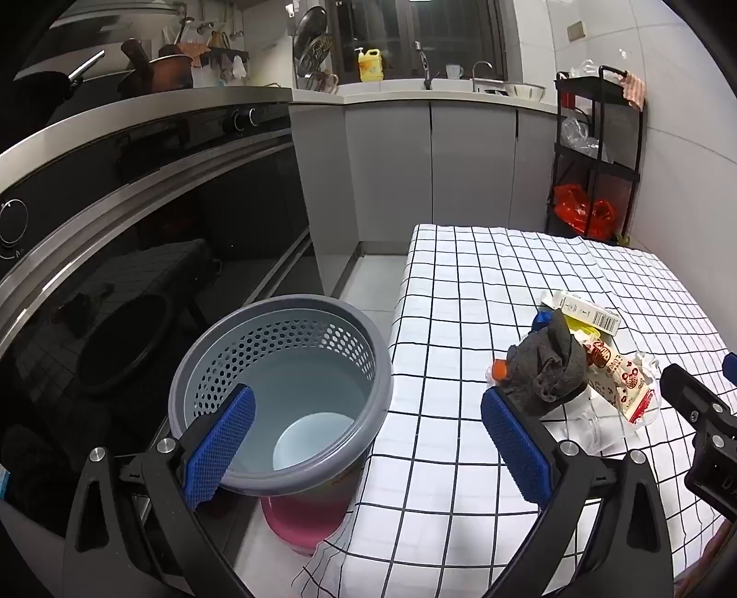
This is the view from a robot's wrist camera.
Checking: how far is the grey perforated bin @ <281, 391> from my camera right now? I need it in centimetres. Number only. 45.3
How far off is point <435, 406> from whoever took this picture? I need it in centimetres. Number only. 25.9
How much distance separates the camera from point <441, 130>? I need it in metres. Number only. 0.937
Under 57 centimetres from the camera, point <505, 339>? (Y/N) Y
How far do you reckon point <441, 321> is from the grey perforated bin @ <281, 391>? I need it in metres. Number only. 0.292
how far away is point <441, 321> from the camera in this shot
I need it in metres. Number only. 0.354
